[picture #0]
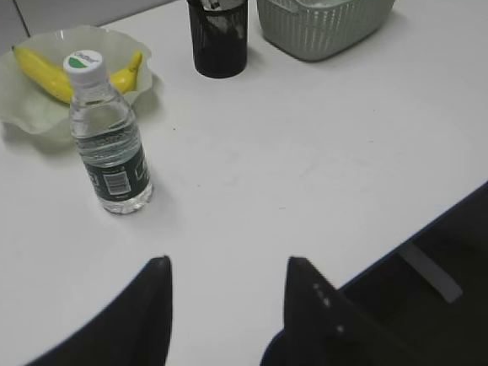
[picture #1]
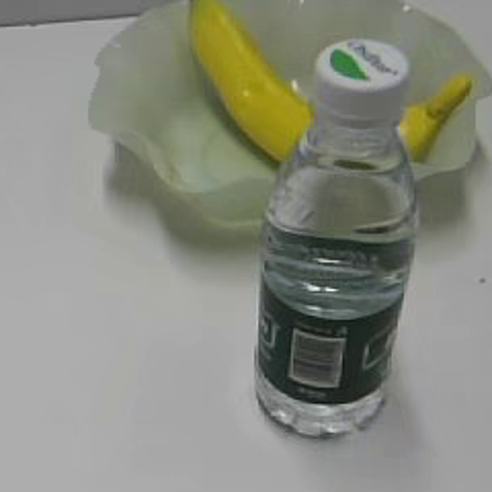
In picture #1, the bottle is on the right.
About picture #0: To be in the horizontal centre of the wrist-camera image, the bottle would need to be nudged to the right.
